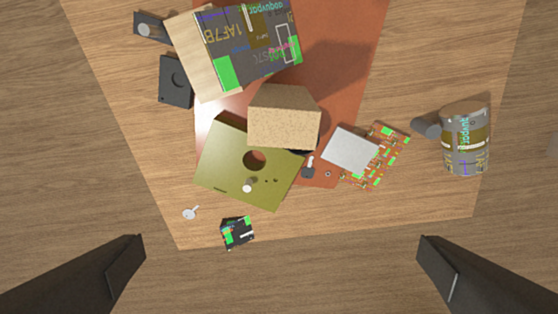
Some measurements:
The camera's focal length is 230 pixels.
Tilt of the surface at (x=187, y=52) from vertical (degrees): 90°
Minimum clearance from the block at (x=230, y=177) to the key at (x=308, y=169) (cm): 1.4 cm
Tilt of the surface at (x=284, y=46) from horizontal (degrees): 42°
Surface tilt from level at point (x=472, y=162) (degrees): 14°
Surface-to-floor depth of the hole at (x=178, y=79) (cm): 0.6 cm
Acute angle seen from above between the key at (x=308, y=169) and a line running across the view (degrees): 79°
